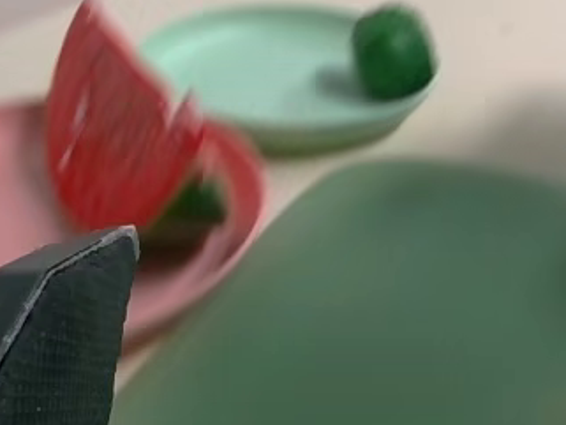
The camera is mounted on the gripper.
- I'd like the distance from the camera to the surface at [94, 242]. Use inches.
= 3.5
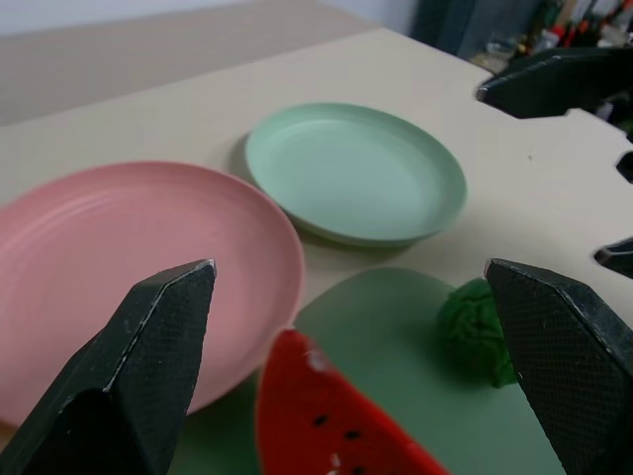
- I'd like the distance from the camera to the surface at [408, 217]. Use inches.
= 13.0
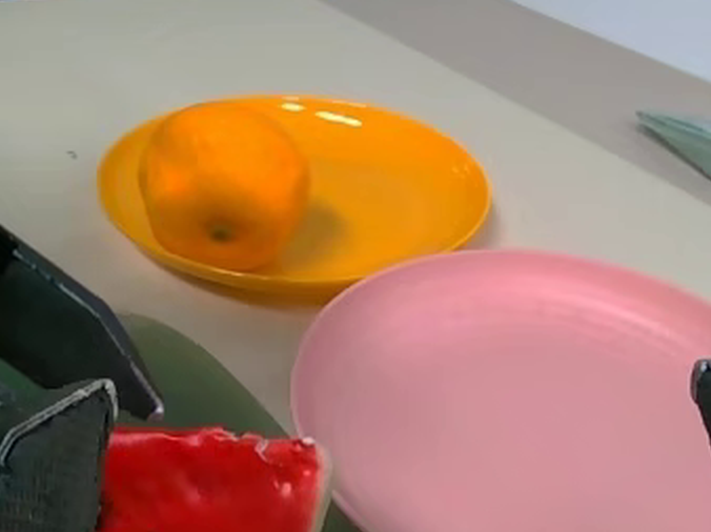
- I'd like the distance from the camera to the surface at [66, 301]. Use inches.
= 7.8
